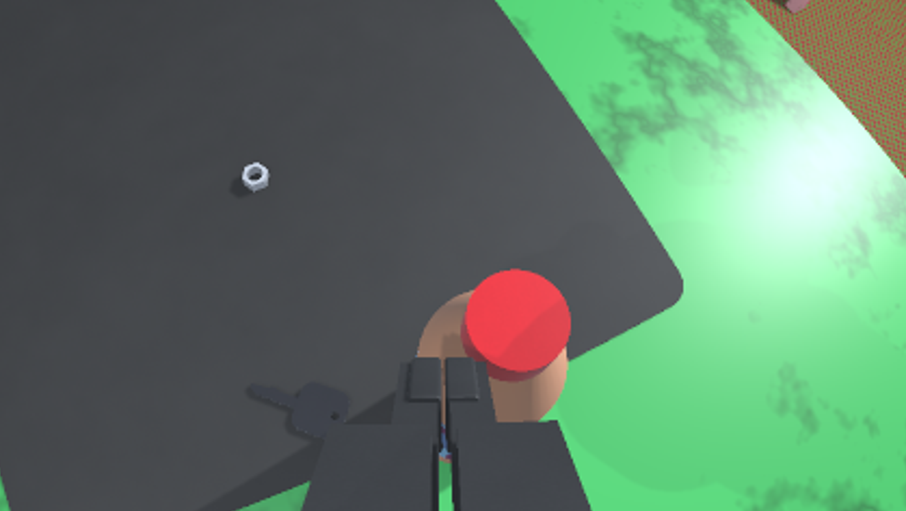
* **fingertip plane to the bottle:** 0.008 m
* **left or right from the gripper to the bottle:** Right
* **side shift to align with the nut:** Left by 0.099 m
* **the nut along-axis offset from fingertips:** 0.182 m
